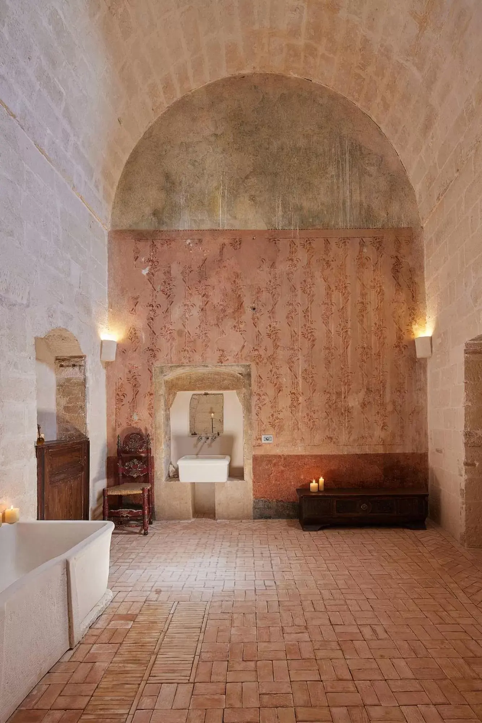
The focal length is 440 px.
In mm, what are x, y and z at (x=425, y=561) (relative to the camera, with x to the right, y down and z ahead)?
(1871, 2031, 4512)

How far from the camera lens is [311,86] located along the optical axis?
247 inches

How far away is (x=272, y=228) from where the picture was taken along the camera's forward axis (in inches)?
245

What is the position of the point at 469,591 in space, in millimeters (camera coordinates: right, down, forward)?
(1966, 1977, 3832)

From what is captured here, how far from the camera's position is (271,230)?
20.4ft

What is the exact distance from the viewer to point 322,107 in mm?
6297

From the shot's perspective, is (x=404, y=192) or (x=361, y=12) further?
(x=404, y=192)

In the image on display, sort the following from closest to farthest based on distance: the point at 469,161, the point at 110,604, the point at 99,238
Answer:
the point at 110,604
the point at 469,161
the point at 99,238

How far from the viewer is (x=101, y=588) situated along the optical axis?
3.64 metres

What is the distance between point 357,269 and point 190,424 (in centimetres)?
333

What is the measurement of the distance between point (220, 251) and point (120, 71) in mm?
2401

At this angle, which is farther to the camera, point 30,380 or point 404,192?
point 404,192

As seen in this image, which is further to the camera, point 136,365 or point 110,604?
point 136,365

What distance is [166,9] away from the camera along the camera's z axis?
5.06 m

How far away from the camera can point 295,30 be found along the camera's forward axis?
18.5 ft

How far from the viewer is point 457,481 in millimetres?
5125

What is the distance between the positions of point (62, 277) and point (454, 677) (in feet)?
15.6

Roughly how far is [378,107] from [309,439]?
15.1ft

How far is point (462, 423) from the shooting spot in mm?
4969

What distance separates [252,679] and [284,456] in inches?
139

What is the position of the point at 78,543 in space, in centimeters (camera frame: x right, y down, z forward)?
(-123, 138, 339)

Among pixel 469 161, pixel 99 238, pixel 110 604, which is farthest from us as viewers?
pixel 99 238

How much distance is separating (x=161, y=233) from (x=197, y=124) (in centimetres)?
164
